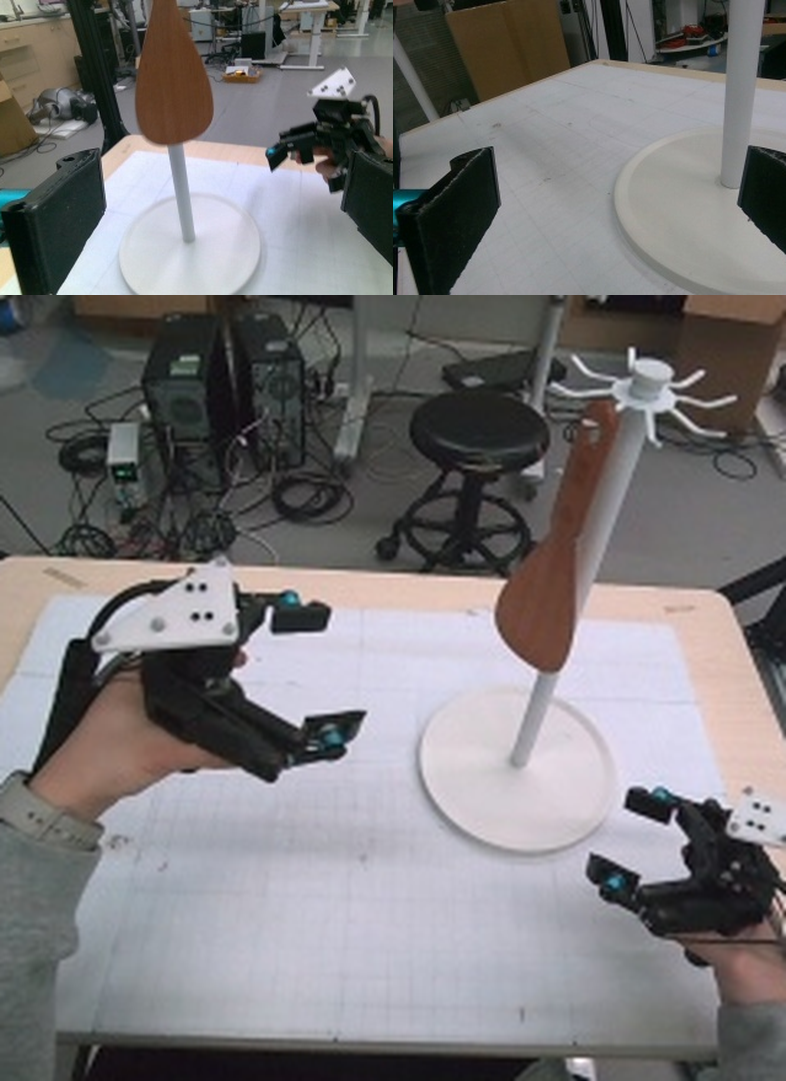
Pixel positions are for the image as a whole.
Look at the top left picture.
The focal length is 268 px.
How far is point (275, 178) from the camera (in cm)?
51.9
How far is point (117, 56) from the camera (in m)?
3.87
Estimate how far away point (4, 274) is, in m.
0.39
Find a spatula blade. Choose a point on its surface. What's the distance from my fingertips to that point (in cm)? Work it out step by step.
Where the fingertips would meet: pixel (219, 165), depth: about 11.4 cm
Spatula blade: pixel (173, 74), depth: about 24.4 cm
Ahead = object depth - fingertip depth = 24.4 - 11.4 = 13.0 cm
Right of the fingertips: about -3.1 cm
Down from the fingertips: about -7.4 cm
Total distance = sqrt(ahead^2 + right^2 + down^2) = sqrt(13.0^2 + (-3.1)^2 + (-7.4)^2) = 15.3 cm
